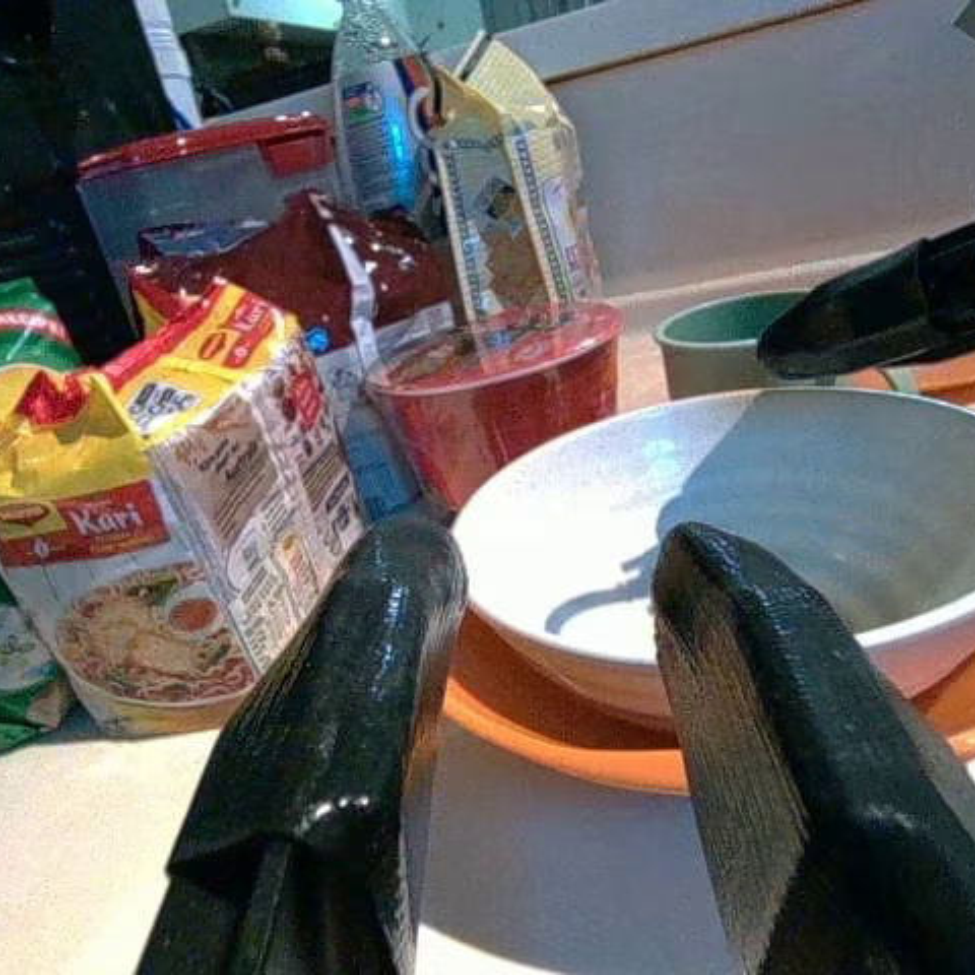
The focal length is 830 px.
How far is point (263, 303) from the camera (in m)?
0.377
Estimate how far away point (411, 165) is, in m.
0.537
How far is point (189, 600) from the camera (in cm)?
29.2
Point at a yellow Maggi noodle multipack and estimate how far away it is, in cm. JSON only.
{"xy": [155, 549], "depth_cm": 28.2}
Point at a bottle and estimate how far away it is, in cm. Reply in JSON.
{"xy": [366, 102], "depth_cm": 53.0}
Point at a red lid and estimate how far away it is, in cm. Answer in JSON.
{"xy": [206, 143], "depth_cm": 45.4}
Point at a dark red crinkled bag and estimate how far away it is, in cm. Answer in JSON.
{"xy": [287, 254], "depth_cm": 42.0}
